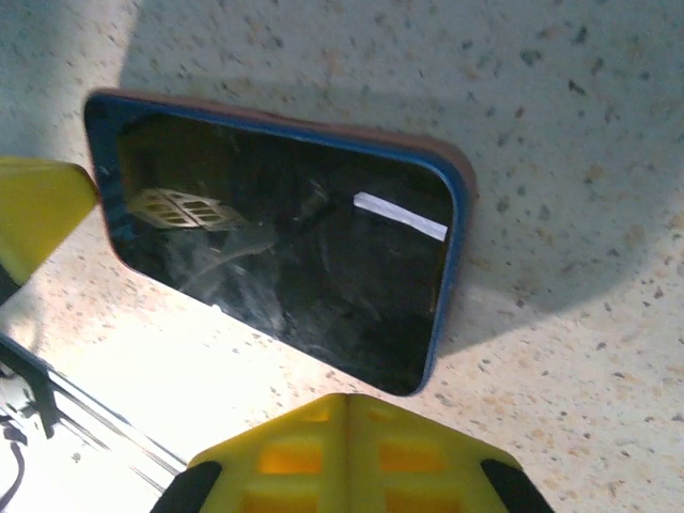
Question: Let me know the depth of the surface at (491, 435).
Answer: The surface at (491, 435) sits about 13.3 centimetres away.

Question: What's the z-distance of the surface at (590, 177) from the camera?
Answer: Estimated at 9.5 centimetres.

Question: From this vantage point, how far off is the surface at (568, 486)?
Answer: I'd estimate 12.6 centimetres.

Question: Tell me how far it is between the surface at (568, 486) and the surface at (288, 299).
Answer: approx 10.4 centimetres

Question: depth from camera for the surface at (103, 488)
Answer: Roughly 33.6 centimetres.

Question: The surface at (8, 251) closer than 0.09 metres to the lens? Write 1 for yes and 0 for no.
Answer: 0

